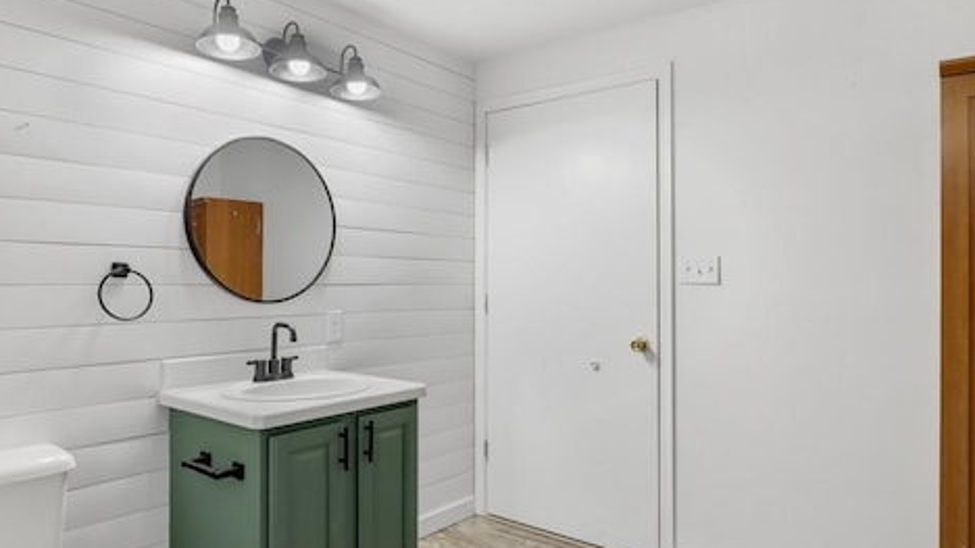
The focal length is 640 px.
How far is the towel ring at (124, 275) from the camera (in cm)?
206.7
